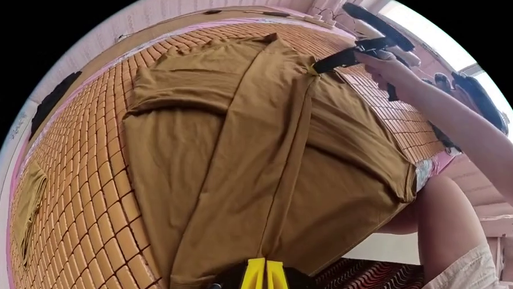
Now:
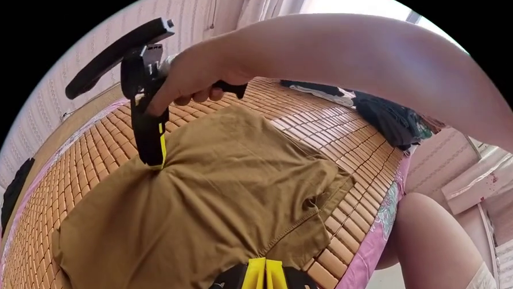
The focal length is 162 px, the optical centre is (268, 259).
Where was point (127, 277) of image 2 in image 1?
[217, 119]
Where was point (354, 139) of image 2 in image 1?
[406, 115]
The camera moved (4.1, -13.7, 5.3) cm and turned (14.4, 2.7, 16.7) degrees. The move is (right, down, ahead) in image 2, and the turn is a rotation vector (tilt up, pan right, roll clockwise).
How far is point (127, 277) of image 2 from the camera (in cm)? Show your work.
Same point in image 1: (217, 119)
Lens distortion: too large to triangulate
Estimated depth ≈ 14.7 cm
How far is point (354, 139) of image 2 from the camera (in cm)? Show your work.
Same point in image 1: (406, 115)
Lens distortion: too large to triangulate
Estimated depth ≈ 32.0 cm
